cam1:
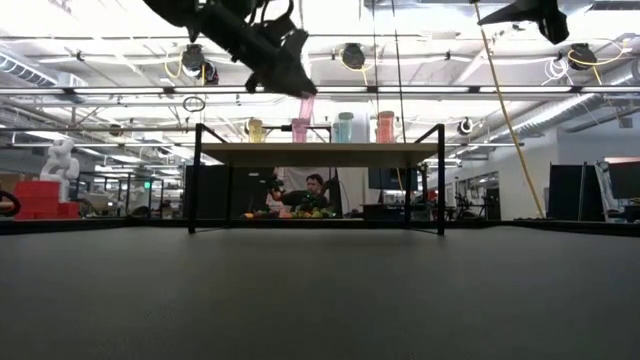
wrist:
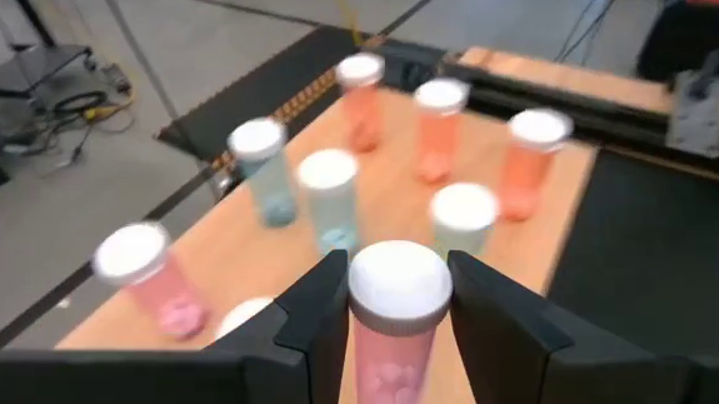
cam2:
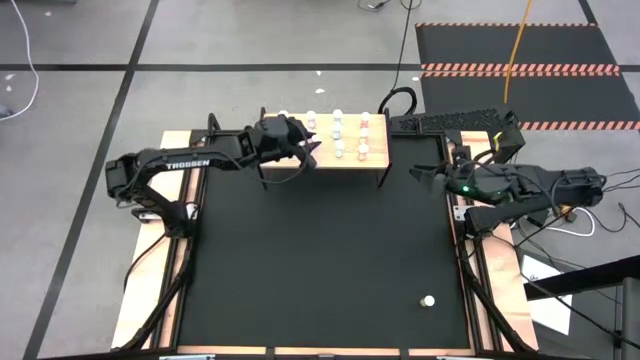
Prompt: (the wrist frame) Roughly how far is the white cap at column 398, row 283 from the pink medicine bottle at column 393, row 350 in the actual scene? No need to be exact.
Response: 2 cm.

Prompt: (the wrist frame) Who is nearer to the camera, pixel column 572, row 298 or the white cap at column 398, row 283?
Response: The white cap at column 398, row 283.

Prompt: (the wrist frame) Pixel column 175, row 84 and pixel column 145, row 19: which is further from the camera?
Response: Pixel column 145, row 19.

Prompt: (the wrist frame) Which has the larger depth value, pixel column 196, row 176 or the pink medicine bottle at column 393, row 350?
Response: Pixel column 196, row 176.

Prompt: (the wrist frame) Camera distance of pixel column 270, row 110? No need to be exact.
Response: 208 cm.

